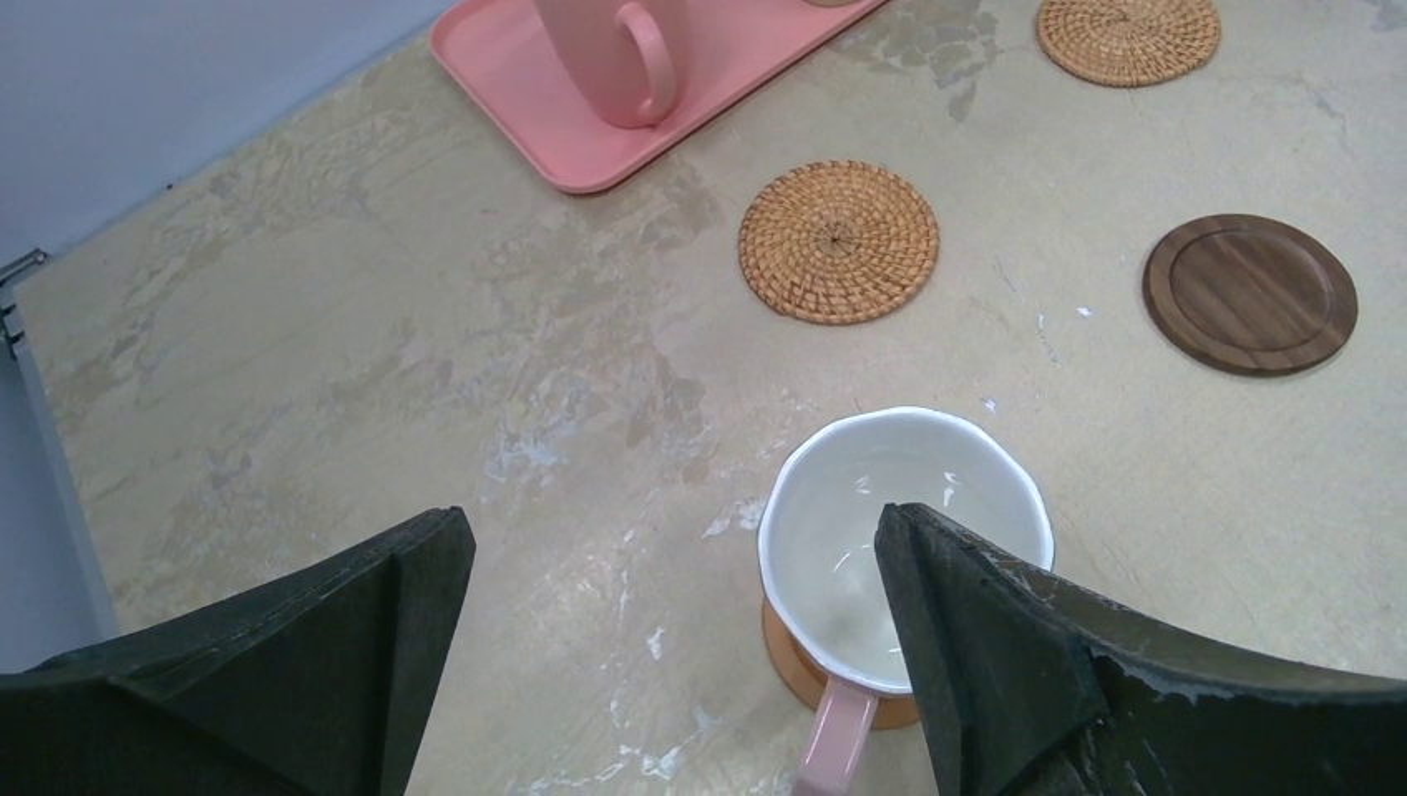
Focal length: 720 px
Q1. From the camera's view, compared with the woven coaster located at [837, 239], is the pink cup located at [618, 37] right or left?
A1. Left

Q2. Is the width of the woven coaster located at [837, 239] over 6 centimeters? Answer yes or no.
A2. Yes

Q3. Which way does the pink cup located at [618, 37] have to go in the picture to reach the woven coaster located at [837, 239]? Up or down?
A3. Down

